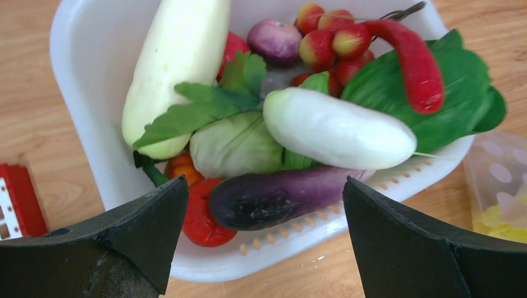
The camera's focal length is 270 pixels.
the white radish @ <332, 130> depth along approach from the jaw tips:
0.06 meters
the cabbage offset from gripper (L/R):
0.03 meters left
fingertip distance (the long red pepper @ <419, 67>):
0.15 meters
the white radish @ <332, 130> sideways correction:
0.05 meters right
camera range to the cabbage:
0.24 meters
